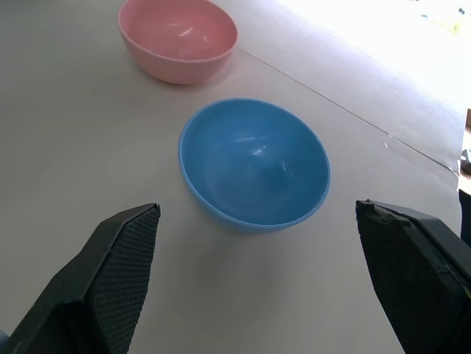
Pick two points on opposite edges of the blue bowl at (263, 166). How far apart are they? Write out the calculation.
Actual span ≈ 12.7 cm
Edges: (179, 139), (328, 188)
Apparent span = sqrt((328 - 179)^2 + (188 - 139)^2) = 157 px
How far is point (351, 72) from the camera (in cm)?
45.3
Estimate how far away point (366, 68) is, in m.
0.47
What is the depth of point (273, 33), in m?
0.46
